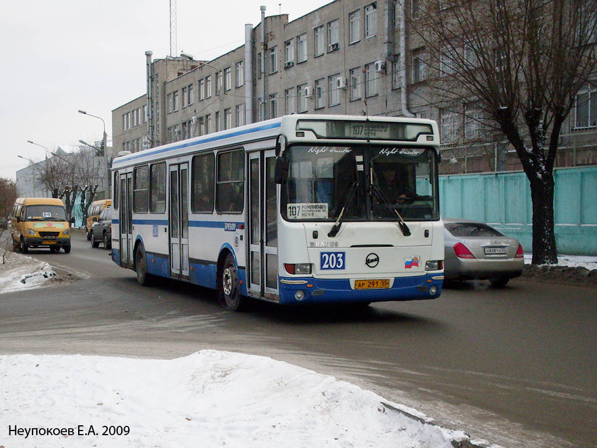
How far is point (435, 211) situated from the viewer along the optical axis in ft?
38.7

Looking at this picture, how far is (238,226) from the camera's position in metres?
12.6

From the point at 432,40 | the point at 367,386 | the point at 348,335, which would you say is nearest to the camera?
the point at 367,386

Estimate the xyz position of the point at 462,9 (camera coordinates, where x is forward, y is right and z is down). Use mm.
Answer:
(20516, 4140, -5431)

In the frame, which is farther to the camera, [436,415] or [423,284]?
[423,284]

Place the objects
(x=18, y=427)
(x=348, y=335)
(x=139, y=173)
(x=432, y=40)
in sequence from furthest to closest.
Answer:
(x=432, y=40) → (x=139, y=173) → (x=348, y=335) → (x=18, y=427)

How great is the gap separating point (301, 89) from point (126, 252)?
31.2 meters

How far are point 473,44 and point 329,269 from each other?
1076cm

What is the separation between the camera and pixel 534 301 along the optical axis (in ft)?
48.0

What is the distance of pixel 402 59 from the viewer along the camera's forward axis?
3762cm

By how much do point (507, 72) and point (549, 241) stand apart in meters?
4.64

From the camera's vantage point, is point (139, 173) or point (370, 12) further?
point (370, 12)

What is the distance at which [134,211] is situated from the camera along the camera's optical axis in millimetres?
18250

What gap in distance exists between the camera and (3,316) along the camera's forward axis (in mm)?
13156

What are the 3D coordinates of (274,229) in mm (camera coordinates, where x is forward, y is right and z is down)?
(11367, -339, 82)

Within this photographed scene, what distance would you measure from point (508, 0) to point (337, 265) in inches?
435

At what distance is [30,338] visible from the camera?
10609 mm

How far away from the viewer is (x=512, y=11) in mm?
19375

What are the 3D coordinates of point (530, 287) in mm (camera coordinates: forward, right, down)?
(17453, 4990, 1368)

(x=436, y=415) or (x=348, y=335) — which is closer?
(x=436, y=415)

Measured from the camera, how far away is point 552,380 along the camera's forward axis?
299 inches

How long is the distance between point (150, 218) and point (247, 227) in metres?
5.39

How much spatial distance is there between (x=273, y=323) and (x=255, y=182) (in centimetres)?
212
